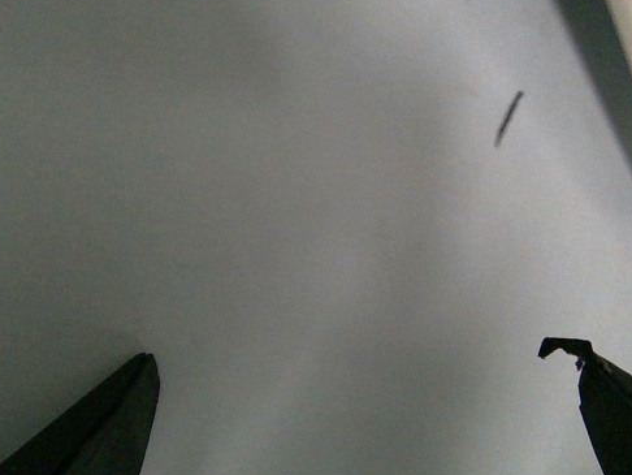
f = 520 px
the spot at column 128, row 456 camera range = 8.5 centimetres
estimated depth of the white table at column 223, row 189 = 10.8 centimetres
